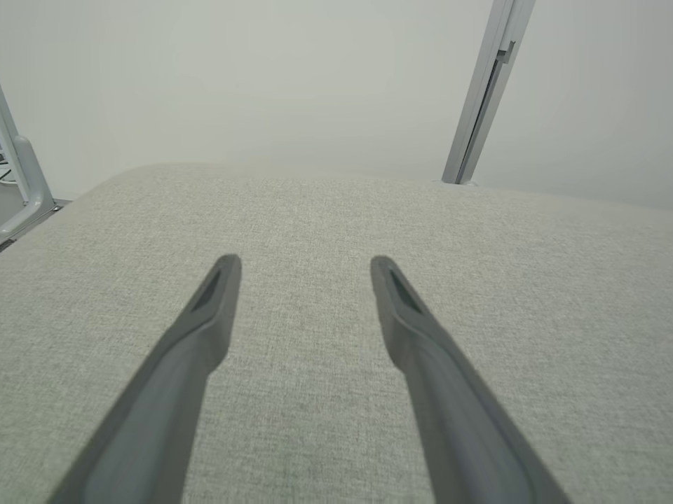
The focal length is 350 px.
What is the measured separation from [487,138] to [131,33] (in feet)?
2.37

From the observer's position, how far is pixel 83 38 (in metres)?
0.63

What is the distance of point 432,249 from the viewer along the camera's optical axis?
0.29m

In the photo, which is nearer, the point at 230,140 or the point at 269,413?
the point at 269,413

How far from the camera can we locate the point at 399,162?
0.72 metres

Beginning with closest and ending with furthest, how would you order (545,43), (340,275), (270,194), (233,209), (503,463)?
(503,463)
(340,275)
(233,209)
(270,194)
(545,43)

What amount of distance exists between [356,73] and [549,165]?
43.3 centimetres

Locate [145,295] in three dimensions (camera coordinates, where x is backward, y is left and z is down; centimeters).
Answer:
(-23.0, 13.0, 3.0)

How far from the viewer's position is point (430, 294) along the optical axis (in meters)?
0.25

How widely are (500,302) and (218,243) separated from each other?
0.714 ft

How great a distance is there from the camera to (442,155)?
70.8cm

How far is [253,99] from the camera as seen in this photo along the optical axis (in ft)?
2.20

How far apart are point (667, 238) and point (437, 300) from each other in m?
0.28

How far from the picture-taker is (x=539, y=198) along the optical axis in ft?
1.35

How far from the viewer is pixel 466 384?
0.07 meters

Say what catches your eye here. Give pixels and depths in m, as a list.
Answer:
- metal frame leg [20,182]: 0.874 m

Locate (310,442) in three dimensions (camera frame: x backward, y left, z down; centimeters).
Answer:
(-16.5, 1.2, 9.0)
